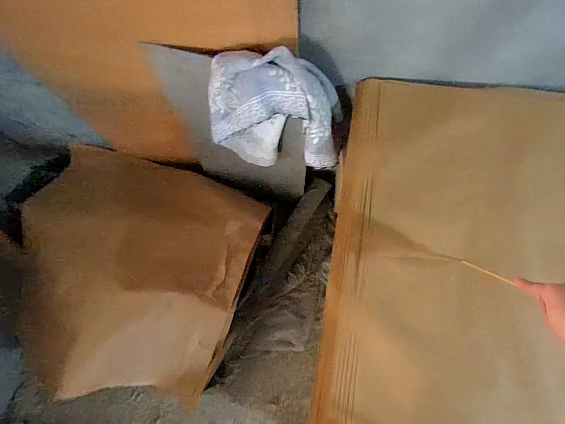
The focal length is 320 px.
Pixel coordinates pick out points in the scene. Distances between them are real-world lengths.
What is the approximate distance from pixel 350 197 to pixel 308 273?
61.9 cm

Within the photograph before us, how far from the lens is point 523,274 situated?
21.23 inches

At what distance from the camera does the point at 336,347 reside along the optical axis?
0.540 meters

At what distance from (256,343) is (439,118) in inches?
36.96

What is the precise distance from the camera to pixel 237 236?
3.228 feet

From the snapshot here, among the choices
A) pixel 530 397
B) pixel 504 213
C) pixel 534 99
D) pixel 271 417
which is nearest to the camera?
pixel 530 397

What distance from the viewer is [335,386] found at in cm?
52.2

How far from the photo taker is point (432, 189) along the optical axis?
23.64 inches

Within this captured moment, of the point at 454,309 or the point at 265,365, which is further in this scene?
the point at 265,365

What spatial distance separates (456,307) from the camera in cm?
52.9

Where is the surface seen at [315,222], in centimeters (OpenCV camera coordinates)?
(12.3, 3.9, 114.4)

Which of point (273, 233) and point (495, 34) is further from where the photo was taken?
point (273, 233)

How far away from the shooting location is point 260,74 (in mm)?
614

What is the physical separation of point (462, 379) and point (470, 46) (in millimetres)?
637

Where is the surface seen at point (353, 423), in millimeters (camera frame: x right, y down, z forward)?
(115, 340, 501)

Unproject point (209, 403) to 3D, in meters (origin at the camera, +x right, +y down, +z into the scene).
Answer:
(-0.242, 0.652, 1.116)

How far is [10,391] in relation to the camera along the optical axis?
1.116 meters

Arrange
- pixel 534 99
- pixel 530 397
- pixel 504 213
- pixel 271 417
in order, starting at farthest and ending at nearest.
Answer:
pixel 271 417, pixel 534 99, pixel 504 213, pixel 530 397

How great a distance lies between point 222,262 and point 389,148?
1.944 ft

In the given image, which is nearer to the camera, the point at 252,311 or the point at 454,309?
the point at 454,309

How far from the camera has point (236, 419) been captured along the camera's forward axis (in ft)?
3.652

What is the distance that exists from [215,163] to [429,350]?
801 mm

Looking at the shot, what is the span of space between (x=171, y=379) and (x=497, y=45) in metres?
1.323
